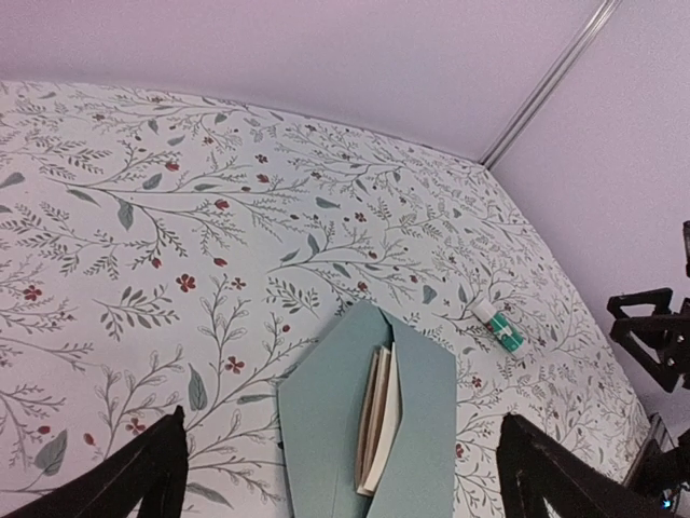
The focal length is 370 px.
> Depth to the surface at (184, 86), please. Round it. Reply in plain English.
47 cm, roughly.
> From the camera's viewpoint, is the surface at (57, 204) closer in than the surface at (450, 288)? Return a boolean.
true
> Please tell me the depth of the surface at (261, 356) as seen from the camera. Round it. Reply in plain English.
It's roughly 27 cm from the lens.
